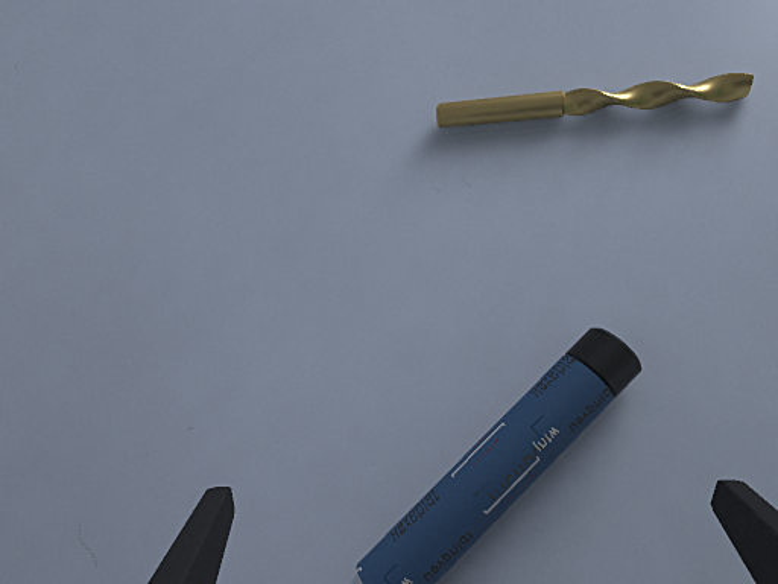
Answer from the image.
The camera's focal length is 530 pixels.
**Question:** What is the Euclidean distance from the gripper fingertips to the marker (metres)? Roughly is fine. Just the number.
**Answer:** 0.03

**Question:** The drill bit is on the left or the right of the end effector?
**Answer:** right

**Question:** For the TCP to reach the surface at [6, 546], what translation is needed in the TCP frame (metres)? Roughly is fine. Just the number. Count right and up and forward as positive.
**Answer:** (-0.16, -0.08, 0.06)

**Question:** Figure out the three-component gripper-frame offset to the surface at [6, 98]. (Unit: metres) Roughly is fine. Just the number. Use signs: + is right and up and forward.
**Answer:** (-0.25, 0.07, 0.26)

